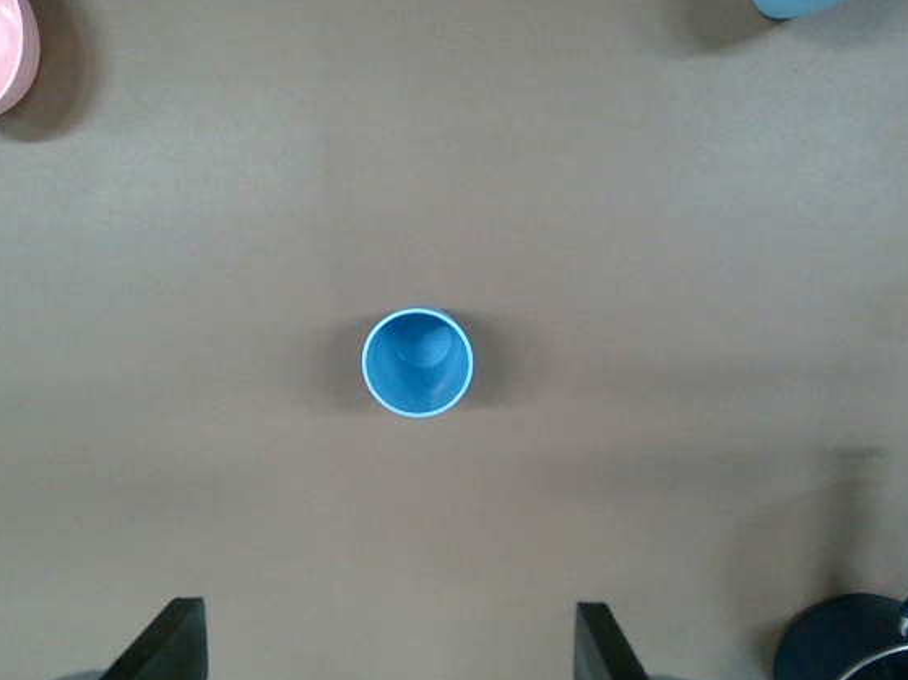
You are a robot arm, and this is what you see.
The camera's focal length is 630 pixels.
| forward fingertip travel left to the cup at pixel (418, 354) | 391 mm. |
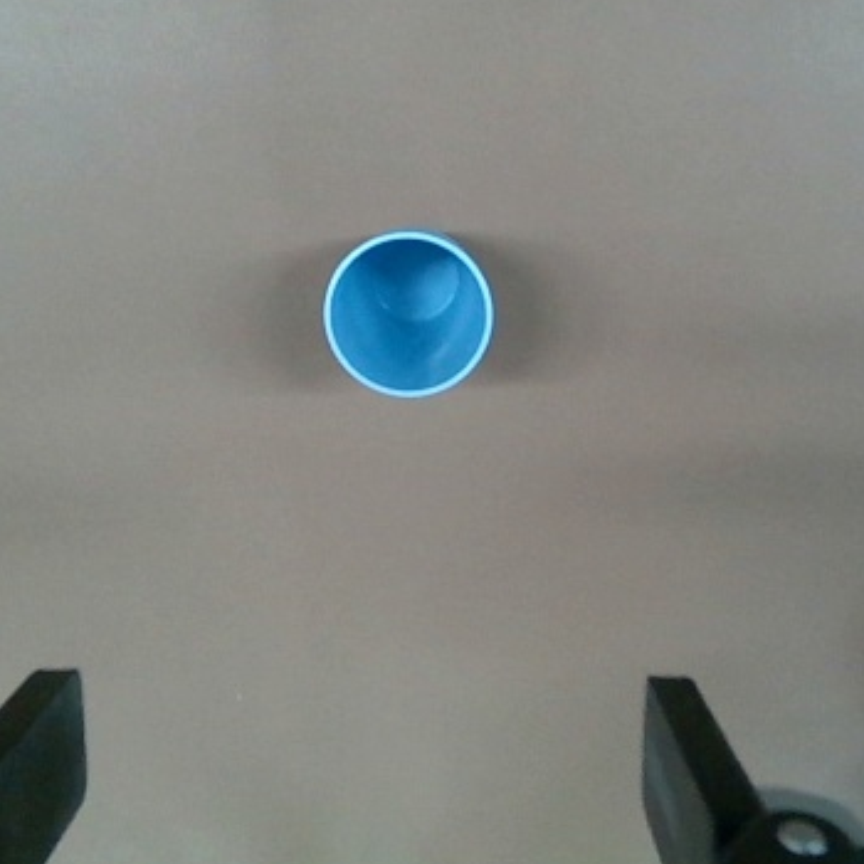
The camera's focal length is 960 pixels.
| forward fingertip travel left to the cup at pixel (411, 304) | 392 mm. |
